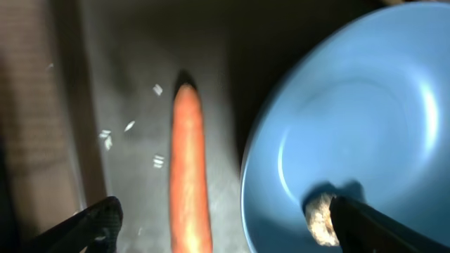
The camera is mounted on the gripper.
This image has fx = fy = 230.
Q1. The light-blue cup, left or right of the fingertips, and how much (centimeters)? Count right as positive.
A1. +9.9

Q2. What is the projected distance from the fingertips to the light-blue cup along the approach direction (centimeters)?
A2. 8.9

